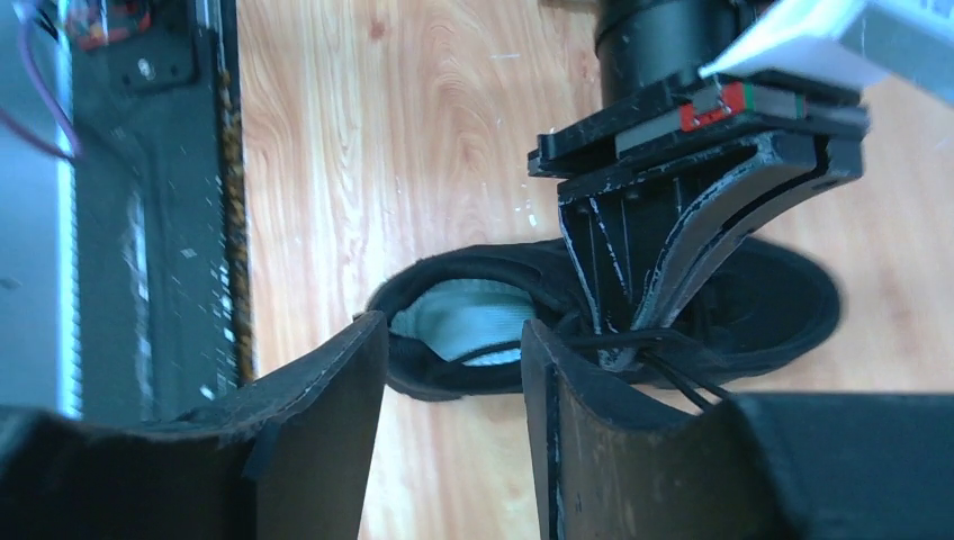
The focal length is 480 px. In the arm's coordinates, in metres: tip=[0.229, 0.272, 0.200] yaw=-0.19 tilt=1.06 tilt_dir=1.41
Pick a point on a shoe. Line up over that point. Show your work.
Shoe: pixel (458, 303)
Where the gripper would land: (476, 340)
Offset right in the image: about -0.010 m
Offset up in the image: about 0.020 m
Image right, in the arm's axes = (cos(yaw), sin(yaw)) = (cos(-0.19), sin(-0.19)) = (0.982, -0.189)
Image up, in the arm's axes = (-sin(yaw), cos(yaw)) = (0.189, 0.982)
Move = offset right * image right + offset up * image up = -0.010 * (0.982, -0.189) + 0.020 * (0.189, 0.982) = (-0.006, 0.022) m
Goal = tip + move = (0.229, 0.272) + (-0.006, 0.022) = (0.223, 0.294) m
Distance to move = sqrt((-0.006)^2 + 0.022^2) = 0.023 m
Lined up before moving (within 0.02 m)? 0.023 >= 0.02, so no
